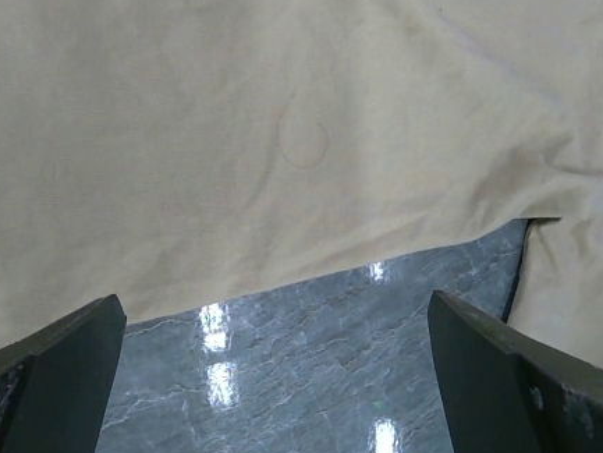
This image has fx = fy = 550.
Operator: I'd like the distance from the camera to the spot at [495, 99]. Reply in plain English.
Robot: The depth of the spot at [495, 99] is 27.1 cm.
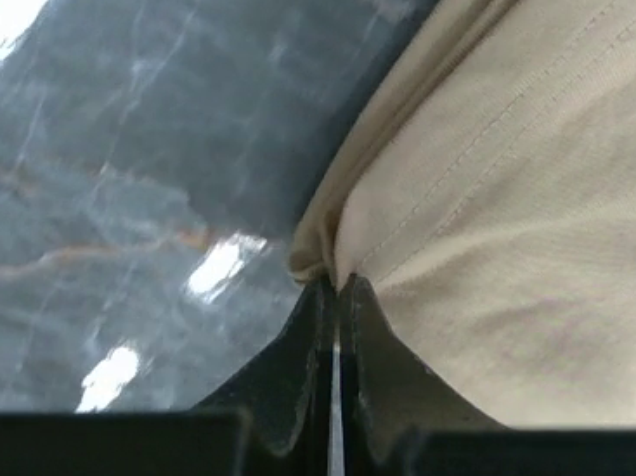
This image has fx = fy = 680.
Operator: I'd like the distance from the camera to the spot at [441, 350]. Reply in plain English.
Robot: The depth of the spot at [441, 350] is 17.3 cm.
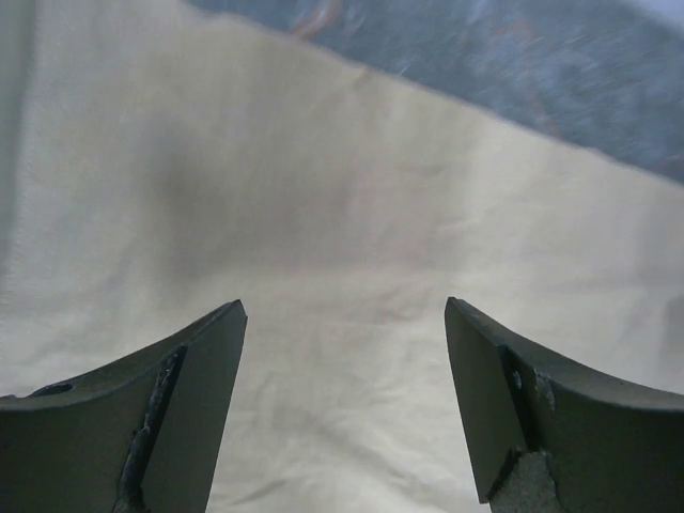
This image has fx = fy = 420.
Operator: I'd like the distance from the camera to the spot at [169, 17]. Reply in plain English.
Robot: The depth of the spot at [169, 17] is 16.3 cm.
